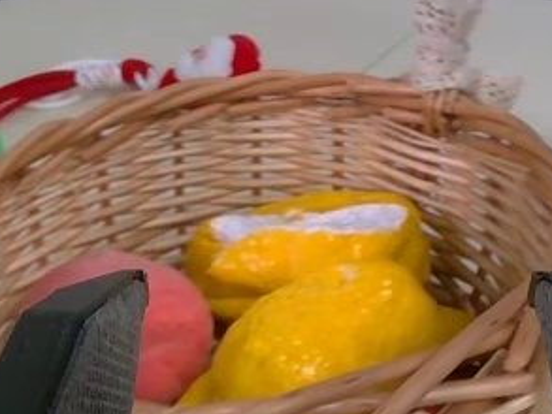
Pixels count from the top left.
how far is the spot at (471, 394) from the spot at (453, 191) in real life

13.8cm

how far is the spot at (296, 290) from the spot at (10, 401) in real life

15.6cm

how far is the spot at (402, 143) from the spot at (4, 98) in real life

32.8cm

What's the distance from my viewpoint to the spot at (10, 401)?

6.9cm

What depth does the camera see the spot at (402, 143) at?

28.5cm

